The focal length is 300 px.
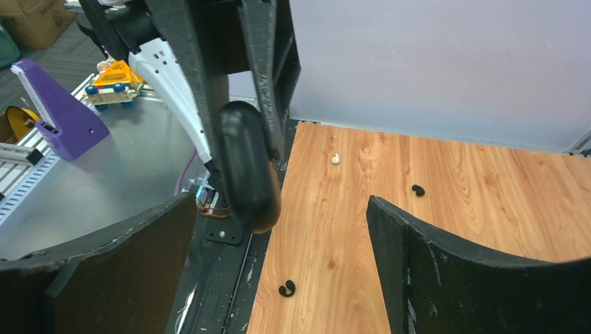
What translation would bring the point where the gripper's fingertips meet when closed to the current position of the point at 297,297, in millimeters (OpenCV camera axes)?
(14, 194, 328)

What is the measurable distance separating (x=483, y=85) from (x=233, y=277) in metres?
0.65

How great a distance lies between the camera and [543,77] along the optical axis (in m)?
0.61

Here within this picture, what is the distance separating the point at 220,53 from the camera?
0.606 feet

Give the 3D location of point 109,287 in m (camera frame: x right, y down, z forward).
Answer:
(-0.049, 0.033, 0.079)

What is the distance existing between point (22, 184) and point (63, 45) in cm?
263.8

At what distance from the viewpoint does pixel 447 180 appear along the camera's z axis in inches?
24.65

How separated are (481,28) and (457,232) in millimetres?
389

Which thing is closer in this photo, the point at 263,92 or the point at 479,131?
the point at 263,92

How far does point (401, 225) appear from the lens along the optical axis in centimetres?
10.1

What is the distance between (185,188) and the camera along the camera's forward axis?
61.2cm

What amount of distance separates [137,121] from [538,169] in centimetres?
93.4

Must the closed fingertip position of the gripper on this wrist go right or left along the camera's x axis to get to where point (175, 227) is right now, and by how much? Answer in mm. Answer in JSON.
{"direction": "left", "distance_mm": 43}

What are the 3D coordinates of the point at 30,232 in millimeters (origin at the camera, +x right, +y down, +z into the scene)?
(-487, 124, 550)

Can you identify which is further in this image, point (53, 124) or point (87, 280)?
point (53, 124)

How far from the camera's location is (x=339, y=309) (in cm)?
46.7

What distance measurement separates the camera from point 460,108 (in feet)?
2.30

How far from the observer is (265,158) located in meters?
0.14

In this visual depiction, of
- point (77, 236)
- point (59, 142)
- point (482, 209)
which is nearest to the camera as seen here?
point (77, 236)

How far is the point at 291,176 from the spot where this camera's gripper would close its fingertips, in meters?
0.48

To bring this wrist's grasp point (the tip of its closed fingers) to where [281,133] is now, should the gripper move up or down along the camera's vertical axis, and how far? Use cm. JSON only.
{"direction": "up", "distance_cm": 3.5}

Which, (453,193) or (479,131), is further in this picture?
(479,131)

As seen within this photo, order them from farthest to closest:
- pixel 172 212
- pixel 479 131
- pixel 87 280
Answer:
pixel 479 131 > pixel 172 212 > pixel 87 280

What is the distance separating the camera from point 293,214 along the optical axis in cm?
57.5

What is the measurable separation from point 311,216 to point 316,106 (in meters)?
0.32

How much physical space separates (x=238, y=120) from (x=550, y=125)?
0.84 metres

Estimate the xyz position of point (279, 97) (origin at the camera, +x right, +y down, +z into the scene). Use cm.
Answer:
(-0.8, -3.9, 17.1)
